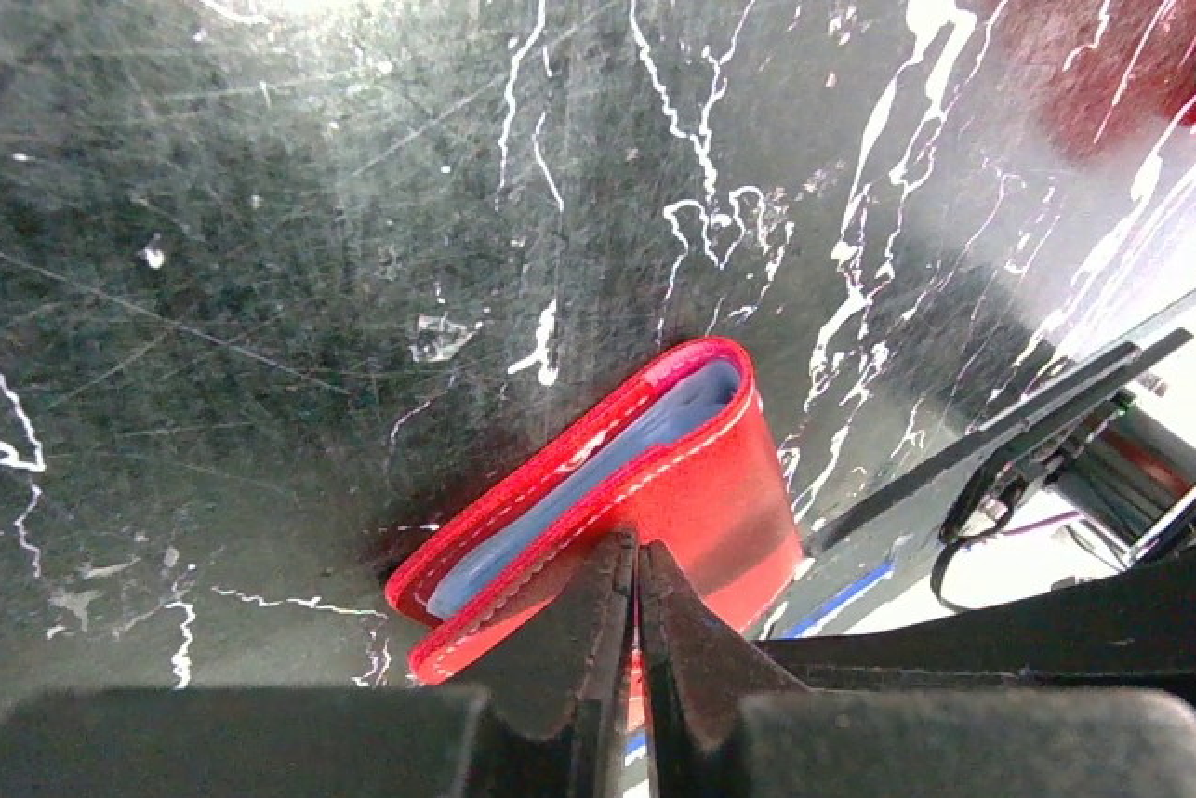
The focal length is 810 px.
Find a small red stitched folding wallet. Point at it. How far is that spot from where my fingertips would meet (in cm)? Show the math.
Where the fingertips would meet: pixel (631, 550), depth ~ 14.9 cm
Small red stitched folding wallet: pixel (661, 465), depth ~ 13.5 cm
Ahead = object depth - fingertip depth = 13.5 - 14.9 = -1.4 cm
Right of the fingertips ~ 0.5 cm
Down from the fingertips ~ -1.6 cm
Distance = sqrt(ahead**2 + right**2 + down**2) = sqrt((-1.4)**2 + 0.5**2 + (-1.6)**2) = 2.2 cm
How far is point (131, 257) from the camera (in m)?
0.07
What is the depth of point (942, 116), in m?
0.14
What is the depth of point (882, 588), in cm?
41.5
